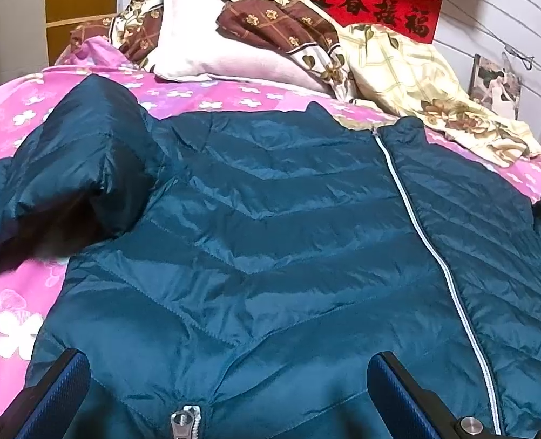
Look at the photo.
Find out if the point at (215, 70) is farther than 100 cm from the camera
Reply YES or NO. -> NO
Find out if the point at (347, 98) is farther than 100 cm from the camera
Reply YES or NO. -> NO
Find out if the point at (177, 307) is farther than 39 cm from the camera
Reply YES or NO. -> NO
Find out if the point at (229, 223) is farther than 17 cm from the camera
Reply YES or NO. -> YES
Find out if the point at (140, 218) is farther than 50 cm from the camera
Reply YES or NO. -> NO
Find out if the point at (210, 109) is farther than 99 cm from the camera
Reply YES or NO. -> NO
